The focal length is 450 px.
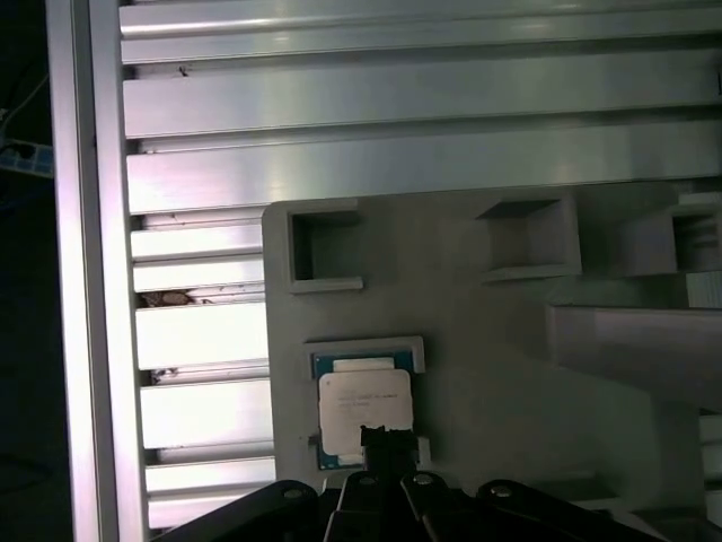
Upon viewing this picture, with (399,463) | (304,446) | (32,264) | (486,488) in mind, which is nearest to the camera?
(486,488)

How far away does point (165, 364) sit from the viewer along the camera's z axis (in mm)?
226

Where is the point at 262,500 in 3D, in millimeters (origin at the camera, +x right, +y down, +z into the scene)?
(-22, 50, 99)

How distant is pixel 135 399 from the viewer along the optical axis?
22.5 cm

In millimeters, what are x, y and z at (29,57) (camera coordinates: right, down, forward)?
(-784, -519, 1045)

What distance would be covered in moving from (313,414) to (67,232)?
0.156 metres

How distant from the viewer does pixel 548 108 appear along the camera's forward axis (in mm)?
237

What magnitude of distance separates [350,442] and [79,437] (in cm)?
13.8

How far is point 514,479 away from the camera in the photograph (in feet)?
0.734

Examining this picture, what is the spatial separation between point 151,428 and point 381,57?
0.227 meters

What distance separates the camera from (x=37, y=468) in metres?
1.007

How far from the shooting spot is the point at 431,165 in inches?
9.19

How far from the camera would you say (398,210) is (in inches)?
8.95

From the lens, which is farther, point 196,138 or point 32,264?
point 32,264

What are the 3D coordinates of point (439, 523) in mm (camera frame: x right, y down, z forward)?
(17, 53, 94)

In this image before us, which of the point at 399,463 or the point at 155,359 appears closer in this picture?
the point at 399,463

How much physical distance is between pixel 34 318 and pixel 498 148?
3.742 feet

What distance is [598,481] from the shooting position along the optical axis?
0.741ft

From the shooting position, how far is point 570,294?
22.8 centimetres

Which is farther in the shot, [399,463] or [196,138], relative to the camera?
[196,138]

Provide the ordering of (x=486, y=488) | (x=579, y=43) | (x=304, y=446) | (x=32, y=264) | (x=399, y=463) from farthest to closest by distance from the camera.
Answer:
(x=32, y=264) > (x=579, y=43) > (x=304, y=446) > (x=399, y=463) > (x=486, y=488)

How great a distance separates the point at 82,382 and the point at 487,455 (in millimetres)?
208

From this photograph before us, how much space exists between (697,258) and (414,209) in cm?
13.3
